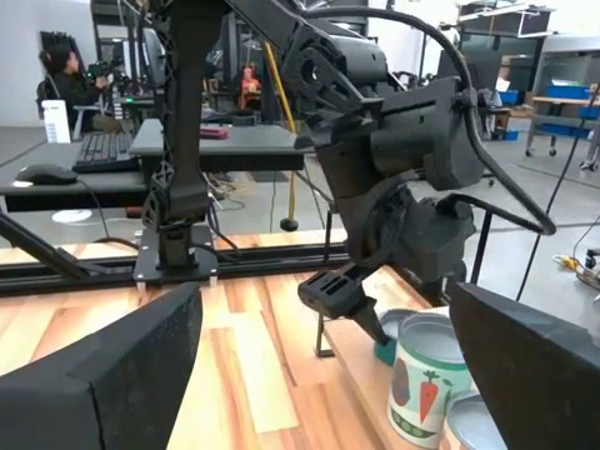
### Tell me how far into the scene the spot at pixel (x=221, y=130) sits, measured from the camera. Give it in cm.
111 cm

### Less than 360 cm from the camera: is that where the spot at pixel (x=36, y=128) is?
no

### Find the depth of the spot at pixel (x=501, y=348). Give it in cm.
9 cm

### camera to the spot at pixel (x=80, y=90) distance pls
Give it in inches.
133 in

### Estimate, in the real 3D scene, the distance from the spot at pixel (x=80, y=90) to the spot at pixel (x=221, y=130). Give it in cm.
292 cm

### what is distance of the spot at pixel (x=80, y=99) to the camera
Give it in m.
3.35 m

